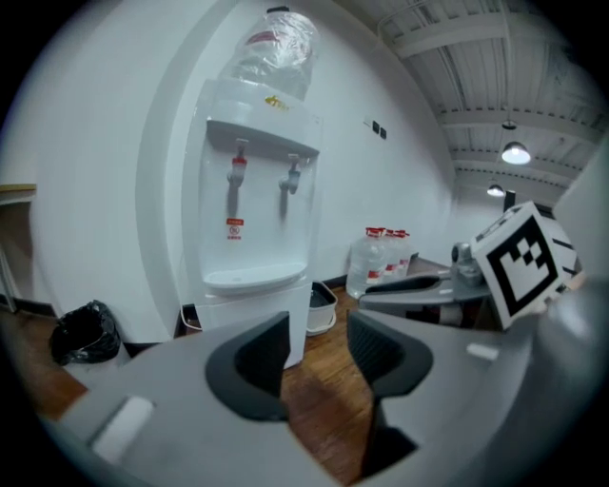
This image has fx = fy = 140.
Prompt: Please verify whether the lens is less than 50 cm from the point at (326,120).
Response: no

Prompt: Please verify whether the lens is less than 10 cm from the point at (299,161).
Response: no

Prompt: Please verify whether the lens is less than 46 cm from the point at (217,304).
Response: yes

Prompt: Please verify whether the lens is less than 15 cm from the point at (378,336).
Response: yes

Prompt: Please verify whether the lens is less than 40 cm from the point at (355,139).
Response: no

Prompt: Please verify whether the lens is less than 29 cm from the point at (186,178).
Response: yes

